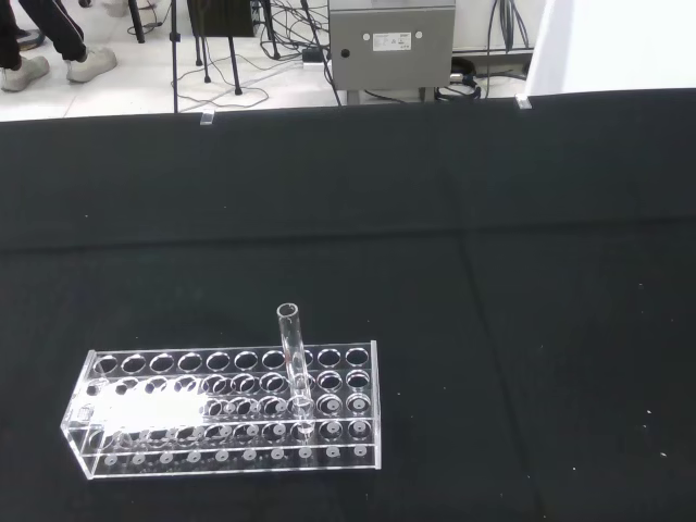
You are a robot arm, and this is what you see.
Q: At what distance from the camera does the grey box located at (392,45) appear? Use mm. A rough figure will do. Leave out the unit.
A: 2069
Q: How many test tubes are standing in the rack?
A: There is one test tube in the rack.
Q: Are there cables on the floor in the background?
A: Yes, there are.
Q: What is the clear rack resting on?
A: The clear rack is resting on a black-covered surface.
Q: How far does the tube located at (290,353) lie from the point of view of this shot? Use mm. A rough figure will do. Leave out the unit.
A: 519
